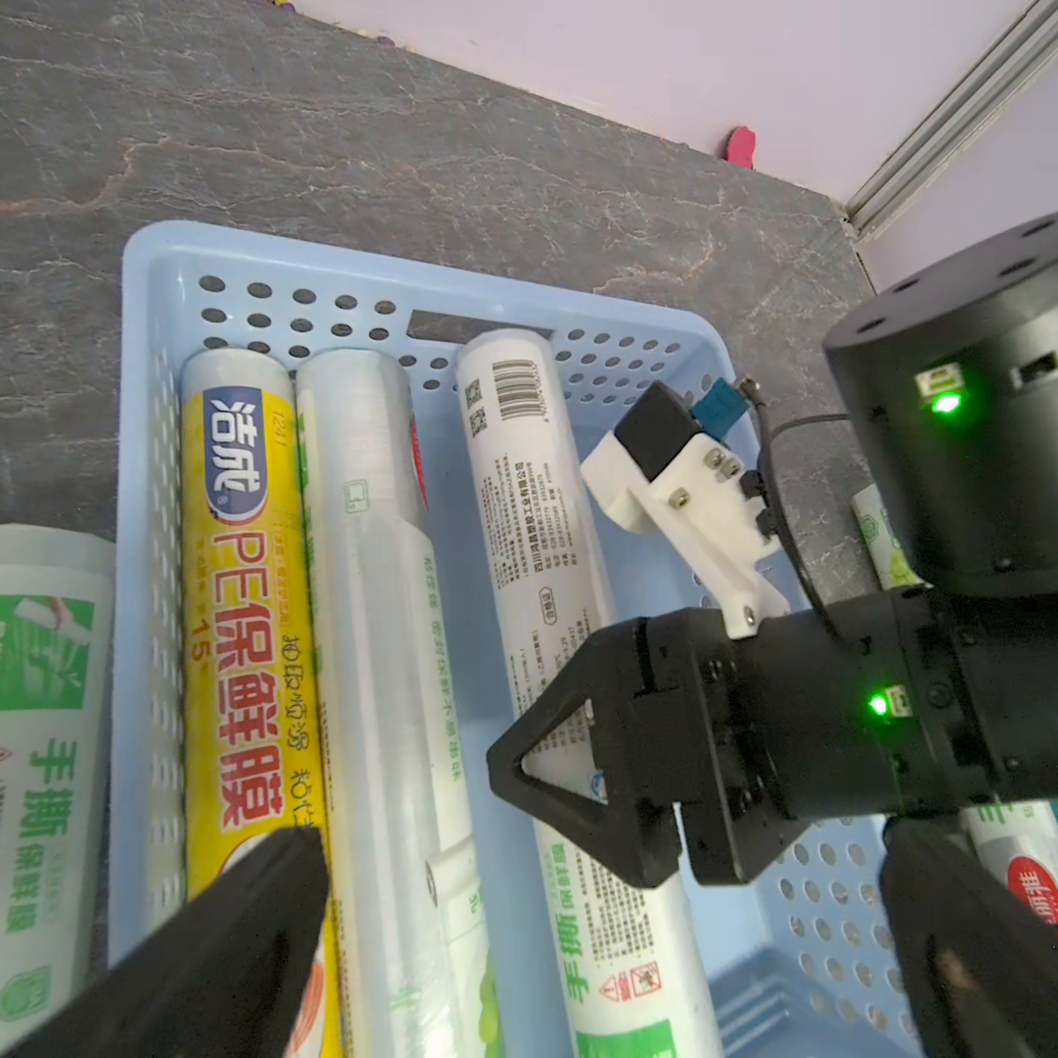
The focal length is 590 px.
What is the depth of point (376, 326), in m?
0.248
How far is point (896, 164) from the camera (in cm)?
68.0
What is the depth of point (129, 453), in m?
0.166
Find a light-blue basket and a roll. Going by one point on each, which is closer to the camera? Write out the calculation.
Light-blue basket: at (793, 935), depth ≈ 27.8 cm
Roll: at (418, 979), depth ≈ 18.3 cm
Comparison: 18.3 < 27.8
Closer to the camera: roll
